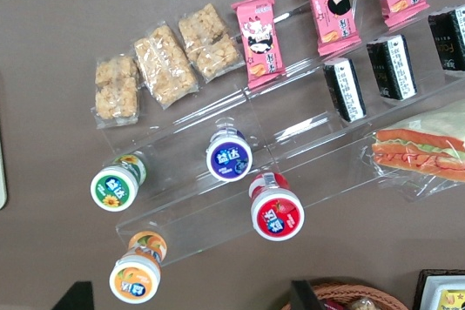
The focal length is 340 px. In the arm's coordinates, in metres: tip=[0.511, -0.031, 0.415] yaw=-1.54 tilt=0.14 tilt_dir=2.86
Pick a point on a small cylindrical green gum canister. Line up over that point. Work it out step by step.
Small cylindrical green gum canister: pixel (117, 185)
Going straight down, the gripper lands at: (218, 157)
Error right in the image ≈ -0.123 m
Error up in the image ≈ -0.031 m
Image right, in the arm's axes = (cos(yaw), sin(yaw)) = (cos(-1.54), sin(-1.54)) = (0.031, -1.000)
Image up, in the arm's axes = (-sin(yaw), cos(yaw)) = (1.000, 0.031)
Move = error right × image right + error up × image up = -0.123 × (0.031, -1.000) + (-0.031) × (1.000, 0.031) = (-0.035, 0.122) m
Target = tip + move = (0.511, -0.031) + (-0.035, 0.122) = (0.476, 0.091) m
Distance to move = √((-0.035)² + 0.122²) = 0.127 m
Lined up before moving (within 0.02 m)? 0.127 ≥ 0.02, so no
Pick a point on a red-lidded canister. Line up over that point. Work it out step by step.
Red-lidded canister: pixel (276, 212)
Going straight down, the gripper lands at: (218, 157)
Error right in the image ≈ 0.062 m
Error up in the image ≈ -0.043 m
Image right, in the arm's axes = (cos(yaw), sin(yaw)) = (cos(-1.54), sin(-1.54)) = (0.031, -1.000)
Image up, in the arm's axes = (-sin(yaw), cos(yaw)) = (1.000, 0.031)
Move = error right × image right + error up × image up = 0.062 × (0.031, -1.000) + (-0.043) × (1.000, 0.031) = (-0.041, -0.063) m
Target = tip + move = (0.511, -0.031) + (-0.041, -0.063) = (0.470, -0.094) m
Distance to move = √((-0.041)² + (-0.063)²) = 0.075 m
Lined up before moving (within 0.02 m)? 0.075 ≥ 0.02, so no
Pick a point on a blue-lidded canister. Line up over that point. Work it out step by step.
Blue-lidded canister: pixel (229, 154)
Going straight down, the gripper lands at: (218, 157)
Error right in the image ≈ 0.013 m
Error up in the image ≈ 0.005 m
Image right, in the arm's axes = (cos(yaw), sin(yaw)) = (cos(-1.54), sin(-1.54)) = (0.031, -1.000)
Image up, in the arm's axes = (-sin(yaw), cos(yaw)) = (1.000, 0.031)
Move = error right × image right + error up × image up = 0.013 × (0.031, -1.000) + 0.005 × (1.000, 0.031) = (0.005, -0.013) m
Target = tip + move = (0.511, -0.031) + (0.005, -0.013) = (0.516, -0.044) m
Distance to move = √(0.005² + (-0.013)²) = 0.014 m
Lined up before moving (within 0.02 m)? 0.014 < 0.02, so yes
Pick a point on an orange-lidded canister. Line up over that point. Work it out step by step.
Orange-lidded canister: pixel (137, 274)
Going straight down, the gripper lands at: (218, 157)
Error right in the image ≈ -0.090 m
Error up in the image ≈ -0.116 m
Image right, in the arm's axes = (cos(yaw), sin(yaw)) = (cos(-1.54), sin(-1.54)) = (0.031, -1.000)
Image up, in the arm's axes = (-sin(yaw), cos(yaw)) = (1.000, 0.031)
Move = error right × image right + error up × image up = -0.090 × (0.031, -1.000) + (-0.116) × (1.000, 0.031) = (-0.119, 0.086) m
Target = tip + move = (0.511, -0.031) + (-0.119, 0.086) = (0.392, 0.055) m
Distance to move = √((-0.119)² + 0.086²) = 0.147 m
Lined up before moving (within 0.02 m)? 0.147 ≥ 0.02, so no
